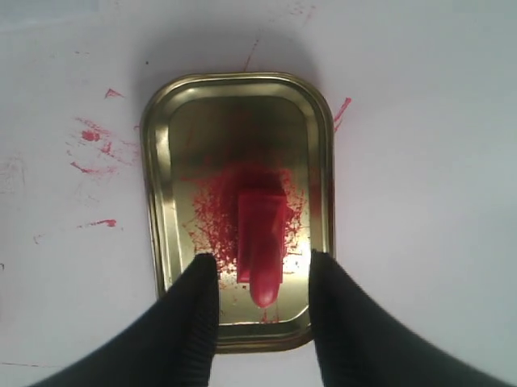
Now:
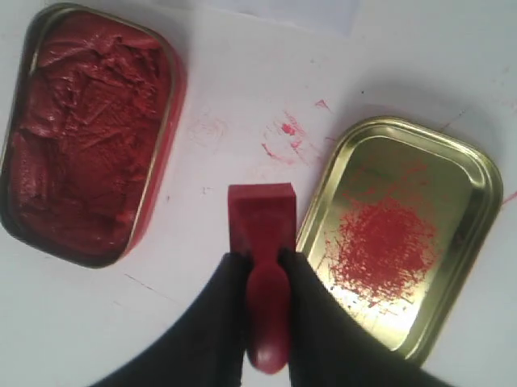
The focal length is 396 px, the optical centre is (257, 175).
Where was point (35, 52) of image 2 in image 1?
out of view
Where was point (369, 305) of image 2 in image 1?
hidden
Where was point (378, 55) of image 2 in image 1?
[141, 16]
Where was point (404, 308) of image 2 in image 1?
[296, 262]
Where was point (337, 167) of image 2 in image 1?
[160, 152]
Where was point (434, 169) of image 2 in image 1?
[257, 112]
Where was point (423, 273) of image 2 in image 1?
[298, 220]
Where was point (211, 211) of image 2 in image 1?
[56, 258]
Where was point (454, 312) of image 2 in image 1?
[345, 244]
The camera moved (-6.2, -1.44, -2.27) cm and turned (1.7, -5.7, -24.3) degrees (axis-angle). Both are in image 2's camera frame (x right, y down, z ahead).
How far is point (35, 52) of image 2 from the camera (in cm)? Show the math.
Same point in image 1: out of view, so can't triangulate
Depth by eye ≈ 21.5 cm
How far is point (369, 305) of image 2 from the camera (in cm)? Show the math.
Same point in image 1: hidden, so can't triangulate
Depth by eye ≈ 22.0 cm
